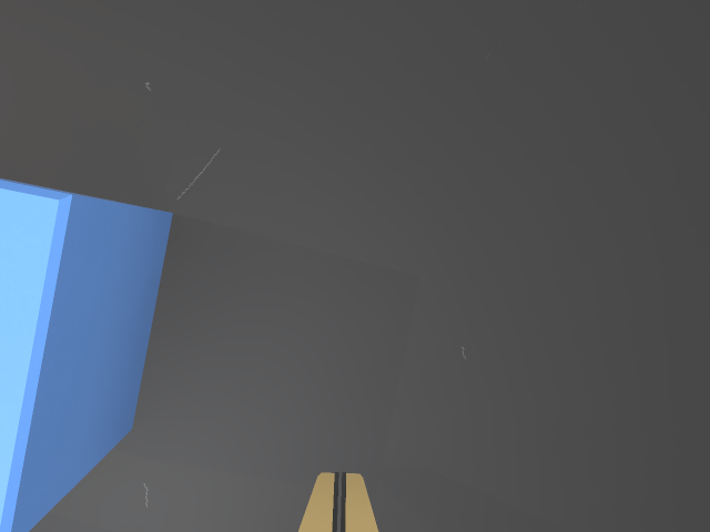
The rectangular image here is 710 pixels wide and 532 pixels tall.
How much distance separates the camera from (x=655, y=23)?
144 millimetres

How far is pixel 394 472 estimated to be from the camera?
5.71 inches

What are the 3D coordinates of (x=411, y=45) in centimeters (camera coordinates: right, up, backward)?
(1.5, 5.8, -14.0)

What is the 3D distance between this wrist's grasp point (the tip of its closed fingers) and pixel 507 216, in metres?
0.08

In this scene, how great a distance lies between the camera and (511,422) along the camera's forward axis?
146 mm

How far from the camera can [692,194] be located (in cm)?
14.7

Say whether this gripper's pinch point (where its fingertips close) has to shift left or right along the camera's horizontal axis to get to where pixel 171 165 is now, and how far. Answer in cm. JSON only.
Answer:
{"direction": "left", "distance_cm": 4.4}

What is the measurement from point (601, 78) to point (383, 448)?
117 millimetres

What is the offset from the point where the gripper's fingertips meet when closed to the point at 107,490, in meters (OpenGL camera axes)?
(-0.062, -0.008, -0.011)

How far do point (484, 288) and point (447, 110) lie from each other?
4.9cm

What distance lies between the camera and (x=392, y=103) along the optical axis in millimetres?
140

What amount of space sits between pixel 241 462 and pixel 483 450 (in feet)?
0.22

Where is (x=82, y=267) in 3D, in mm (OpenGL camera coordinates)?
(-46, 0, -90)

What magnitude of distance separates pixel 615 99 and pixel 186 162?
116 millimetres

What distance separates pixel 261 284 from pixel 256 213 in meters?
0.02

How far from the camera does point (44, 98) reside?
0.14 meters

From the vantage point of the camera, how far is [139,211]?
0.11 metres

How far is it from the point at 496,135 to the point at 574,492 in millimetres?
102

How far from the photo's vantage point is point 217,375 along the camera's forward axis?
141mm

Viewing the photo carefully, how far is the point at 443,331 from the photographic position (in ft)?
0.47

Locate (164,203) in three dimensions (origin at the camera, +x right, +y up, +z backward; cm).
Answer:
(-4.9, 1.6, -13.8)
